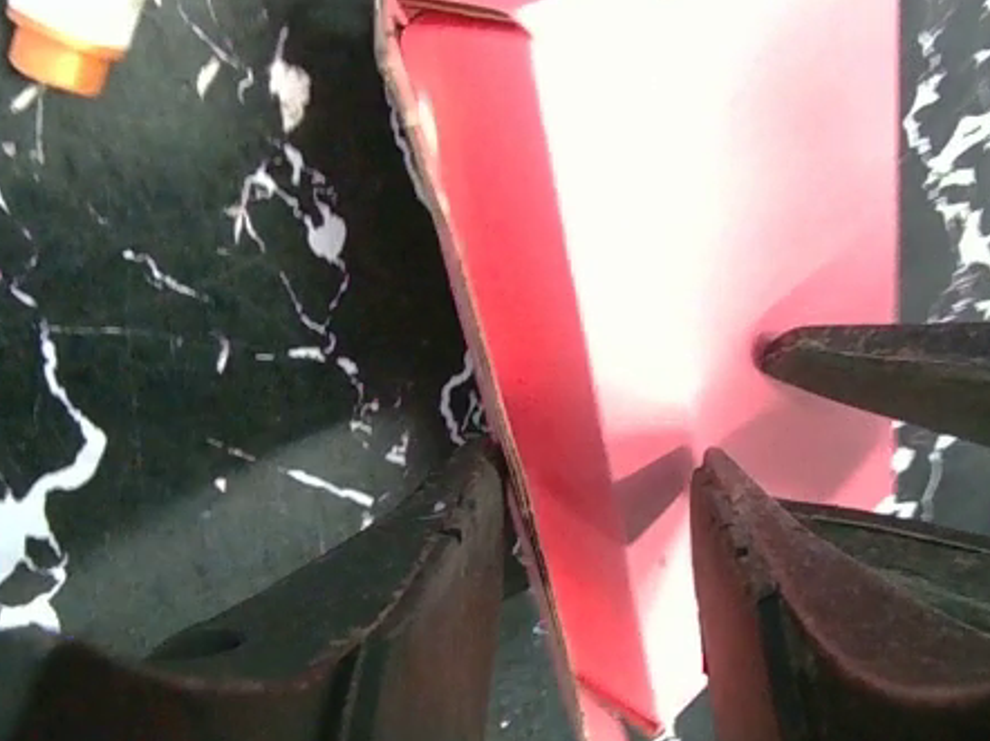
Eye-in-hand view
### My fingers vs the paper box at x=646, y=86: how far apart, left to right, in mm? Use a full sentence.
Centering the tool tip on the paper box calls for a sideways translation of 7 mm to the right.

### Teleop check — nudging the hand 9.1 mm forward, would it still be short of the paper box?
yes

